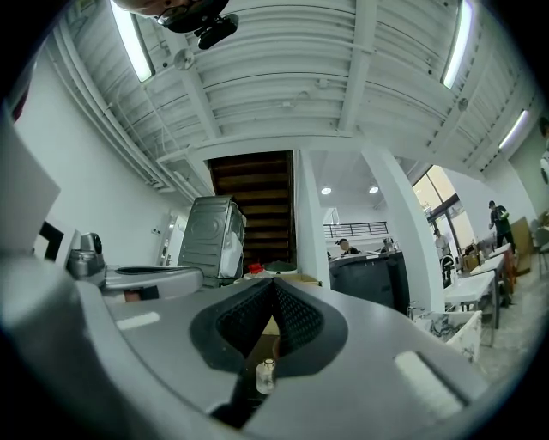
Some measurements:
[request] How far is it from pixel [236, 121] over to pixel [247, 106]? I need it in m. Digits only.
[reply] 0.24
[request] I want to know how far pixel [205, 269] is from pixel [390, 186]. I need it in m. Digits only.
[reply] 1.91
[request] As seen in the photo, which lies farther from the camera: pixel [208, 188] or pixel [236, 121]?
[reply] pixel [208, 188]
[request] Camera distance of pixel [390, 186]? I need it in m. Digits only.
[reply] 1.03
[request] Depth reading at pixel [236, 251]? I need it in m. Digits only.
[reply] 1.28
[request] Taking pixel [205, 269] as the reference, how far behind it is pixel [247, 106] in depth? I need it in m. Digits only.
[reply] 0.24
